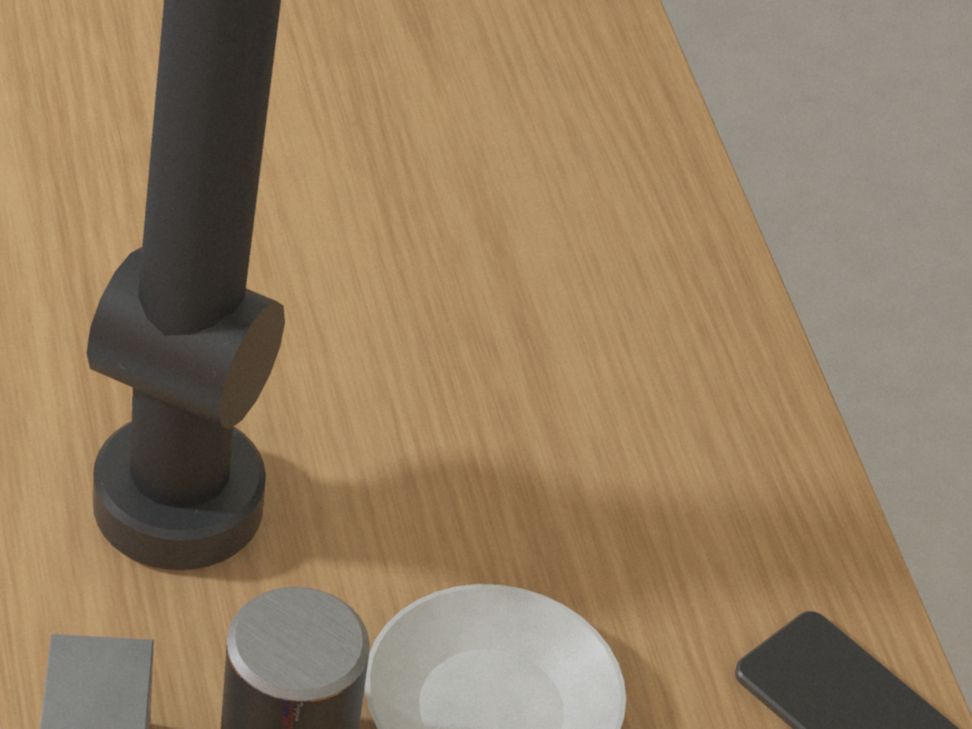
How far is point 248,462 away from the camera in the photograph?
5.264 feet

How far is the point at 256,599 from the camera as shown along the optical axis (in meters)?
1.441

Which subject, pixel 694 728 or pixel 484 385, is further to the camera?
pixel 484 385

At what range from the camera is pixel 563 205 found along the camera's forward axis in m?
1.838

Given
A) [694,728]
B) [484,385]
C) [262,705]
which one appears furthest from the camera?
[484,385]

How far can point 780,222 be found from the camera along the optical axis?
3.236 metres

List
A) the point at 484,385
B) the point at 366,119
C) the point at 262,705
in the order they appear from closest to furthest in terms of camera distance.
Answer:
1. the point at 262,705
2. the point at 484,385
3. the point at 366,119

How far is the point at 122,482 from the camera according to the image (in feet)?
5.195

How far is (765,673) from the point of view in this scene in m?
1.575

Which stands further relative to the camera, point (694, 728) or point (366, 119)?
point (366, 119)

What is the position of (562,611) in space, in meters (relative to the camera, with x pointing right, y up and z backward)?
(0.044, -0.140, -1.571)

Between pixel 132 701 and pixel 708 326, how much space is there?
1.691 feet

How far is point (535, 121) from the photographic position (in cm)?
189.3

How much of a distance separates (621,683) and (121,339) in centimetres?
33.7

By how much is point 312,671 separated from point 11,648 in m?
0.215

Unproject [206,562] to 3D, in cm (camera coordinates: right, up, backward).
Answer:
(-16.1, -11.4, -158.4)

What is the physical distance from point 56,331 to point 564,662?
391mm

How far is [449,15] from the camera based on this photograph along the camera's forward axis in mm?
1961

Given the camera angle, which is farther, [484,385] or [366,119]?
[366,119]

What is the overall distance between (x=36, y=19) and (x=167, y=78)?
1.833 ft

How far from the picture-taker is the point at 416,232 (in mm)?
1804

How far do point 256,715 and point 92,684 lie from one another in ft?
0.288

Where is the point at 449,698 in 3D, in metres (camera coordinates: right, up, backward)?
(-0.020, -0.187, -1.543)
